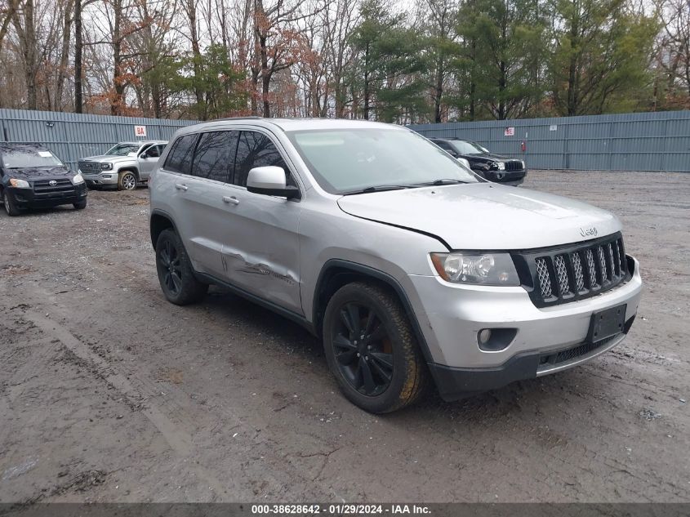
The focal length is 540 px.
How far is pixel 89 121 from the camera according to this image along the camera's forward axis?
22344 millimetres

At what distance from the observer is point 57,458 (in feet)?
10.0

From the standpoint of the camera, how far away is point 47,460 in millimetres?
3045

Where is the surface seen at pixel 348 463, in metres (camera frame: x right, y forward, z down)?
(0.02, 2.95, 1.12)

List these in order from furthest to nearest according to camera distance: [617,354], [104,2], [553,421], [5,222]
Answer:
1. [104,2]
2. [5,222]
3. [617,354]
4. [553,421]

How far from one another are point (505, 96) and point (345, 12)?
1565 cm

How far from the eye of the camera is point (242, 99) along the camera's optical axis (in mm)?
33500

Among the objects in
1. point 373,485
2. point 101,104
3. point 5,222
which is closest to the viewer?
point 373,485

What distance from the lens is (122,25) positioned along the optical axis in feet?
97.8

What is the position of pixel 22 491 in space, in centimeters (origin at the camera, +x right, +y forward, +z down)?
(-167, 279, 120)

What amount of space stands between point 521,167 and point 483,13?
21.4m

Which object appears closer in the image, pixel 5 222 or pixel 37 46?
pixel 5 222

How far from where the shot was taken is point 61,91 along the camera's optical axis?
35562mm

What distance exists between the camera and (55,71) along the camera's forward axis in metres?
32.8

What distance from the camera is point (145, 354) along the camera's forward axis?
451 cm

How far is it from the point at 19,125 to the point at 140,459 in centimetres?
2101

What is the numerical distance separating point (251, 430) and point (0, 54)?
38.2 meters

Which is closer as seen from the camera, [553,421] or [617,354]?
[553,421]

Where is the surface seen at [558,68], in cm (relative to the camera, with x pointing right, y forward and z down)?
(1261, 3181, -1121)

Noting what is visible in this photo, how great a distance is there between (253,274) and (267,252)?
1.01ft

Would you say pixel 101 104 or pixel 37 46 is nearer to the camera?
pixel 37 46

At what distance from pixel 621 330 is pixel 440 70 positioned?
3644 centimetres

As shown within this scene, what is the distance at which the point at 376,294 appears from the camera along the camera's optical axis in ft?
10.5
